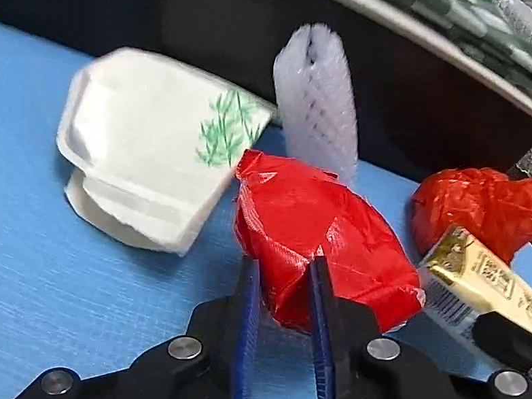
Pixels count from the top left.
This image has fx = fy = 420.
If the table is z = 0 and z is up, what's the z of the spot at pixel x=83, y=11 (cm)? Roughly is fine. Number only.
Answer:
3
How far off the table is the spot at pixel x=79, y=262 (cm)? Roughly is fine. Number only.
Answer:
0
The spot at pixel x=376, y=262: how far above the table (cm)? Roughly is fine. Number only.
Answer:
6
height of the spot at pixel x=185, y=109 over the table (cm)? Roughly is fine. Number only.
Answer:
5
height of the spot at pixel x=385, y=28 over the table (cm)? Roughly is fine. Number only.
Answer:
9
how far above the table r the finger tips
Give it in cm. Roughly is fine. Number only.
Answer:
6
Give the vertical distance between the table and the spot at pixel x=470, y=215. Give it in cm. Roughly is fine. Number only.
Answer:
5
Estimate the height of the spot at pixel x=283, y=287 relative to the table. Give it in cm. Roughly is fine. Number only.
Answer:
6
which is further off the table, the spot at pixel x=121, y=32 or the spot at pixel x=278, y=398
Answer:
spot at pixel x=121, y=32
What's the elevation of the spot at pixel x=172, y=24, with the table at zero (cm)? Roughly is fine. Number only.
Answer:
4
